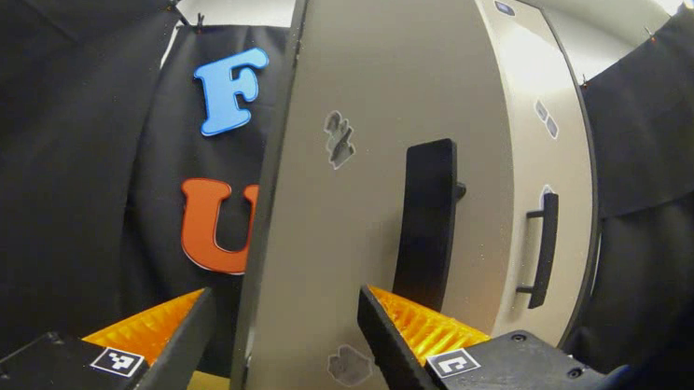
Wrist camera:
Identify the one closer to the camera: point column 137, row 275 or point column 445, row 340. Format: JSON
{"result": "point column 445, row 340"}
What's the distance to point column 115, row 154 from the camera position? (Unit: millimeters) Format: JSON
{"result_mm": 629}
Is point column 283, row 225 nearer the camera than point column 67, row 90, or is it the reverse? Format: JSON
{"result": "point column 283, row 225"}
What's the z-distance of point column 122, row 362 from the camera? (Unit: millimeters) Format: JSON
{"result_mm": 59}
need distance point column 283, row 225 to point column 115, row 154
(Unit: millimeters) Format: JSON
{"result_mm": 664}
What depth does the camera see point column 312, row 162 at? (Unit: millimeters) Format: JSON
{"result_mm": 296}
